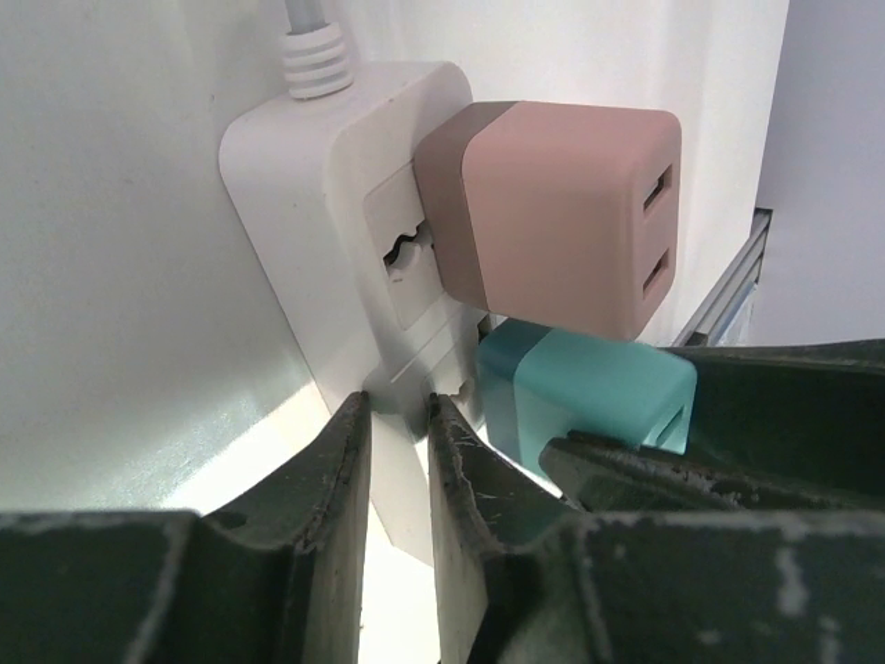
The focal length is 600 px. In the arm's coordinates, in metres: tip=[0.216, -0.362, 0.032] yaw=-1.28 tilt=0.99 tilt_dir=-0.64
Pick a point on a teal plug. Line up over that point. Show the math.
Teal plug: pixel (567, 381)
Where the gripper would land: (399, 404)
Offset right in the picture ≈ 0.012 m
Offset up in the picture ≈ 0.013 m
Picture right, in the arm's axes = (cos(yaw), sin(yaw)) = (cos(-1.28), sin(-1.28)) = (0.287, -0.958)
Picture up, in the arm's axes = (-sin(yaw), cos(yaw)) = (0.958, 0.287)
Move = offset right × picture right + offset up × picture up = 0.012 × (0.287, -0.958) + 0.013 × (0.958, 0.287) = (0.016, -0.008) m
New position = tip + move = (0.216, -0.362) + (0.016, -0.008) = (0.232, -0.370) m
Length of the move = √(0.016² + (-0.008)²) = 0.018 m
Lined up already (within 0.02 m)? 0.018 < 0.02, so yes
